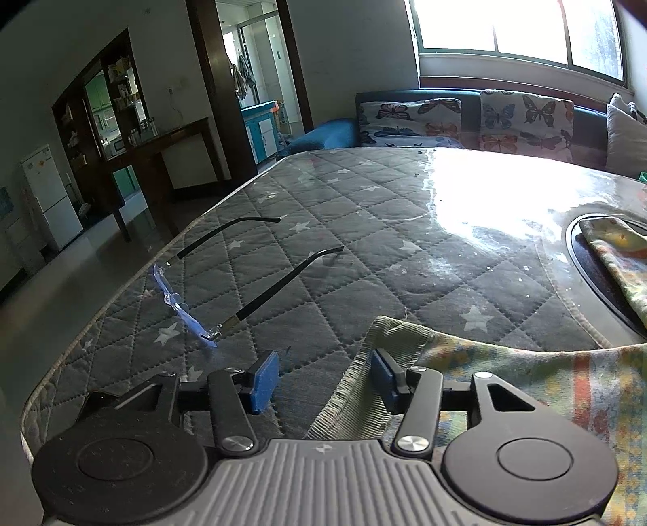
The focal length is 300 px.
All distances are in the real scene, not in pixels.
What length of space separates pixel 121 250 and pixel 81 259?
0.83m

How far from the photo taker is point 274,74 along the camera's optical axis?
3.23 metres

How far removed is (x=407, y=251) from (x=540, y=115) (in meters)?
1.75

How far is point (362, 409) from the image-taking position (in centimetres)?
14.6

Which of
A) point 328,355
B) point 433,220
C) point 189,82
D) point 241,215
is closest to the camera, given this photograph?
point 328,355

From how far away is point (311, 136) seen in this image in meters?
1.36

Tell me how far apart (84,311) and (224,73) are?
2.21 metres

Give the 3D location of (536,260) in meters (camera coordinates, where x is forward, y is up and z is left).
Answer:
(0.222, 0.021, -0.190)

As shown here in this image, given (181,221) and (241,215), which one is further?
(181,221)

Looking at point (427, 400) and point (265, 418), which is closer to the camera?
point (427, 400)

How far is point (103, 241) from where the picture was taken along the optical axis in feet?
8.64

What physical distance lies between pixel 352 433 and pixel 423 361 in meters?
0.06

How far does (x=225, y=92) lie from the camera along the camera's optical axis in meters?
2.11

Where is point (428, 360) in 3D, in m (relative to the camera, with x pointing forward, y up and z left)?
(0.161, -0.044, -0.059)

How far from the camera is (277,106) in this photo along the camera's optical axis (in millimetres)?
3170

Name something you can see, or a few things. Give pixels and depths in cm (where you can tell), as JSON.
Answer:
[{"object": "window", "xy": [517, 28]}, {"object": "dark round inset", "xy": [595, 263]}, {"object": "grey quilted table cover", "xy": [323, 226], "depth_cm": 32.6}, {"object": "patterned garment", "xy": [525, 376], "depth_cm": 14.0}]

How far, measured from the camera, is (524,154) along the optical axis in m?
1.31

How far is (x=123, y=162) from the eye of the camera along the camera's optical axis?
216.7 cm
